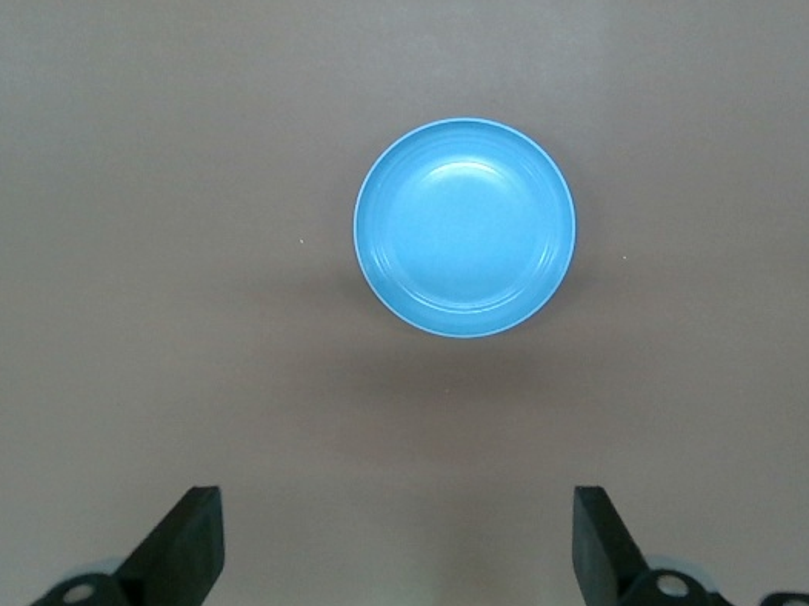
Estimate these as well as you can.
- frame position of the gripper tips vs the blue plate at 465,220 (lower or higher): Lower.
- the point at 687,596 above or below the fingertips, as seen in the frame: Below.
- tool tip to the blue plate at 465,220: 399 millimeters.
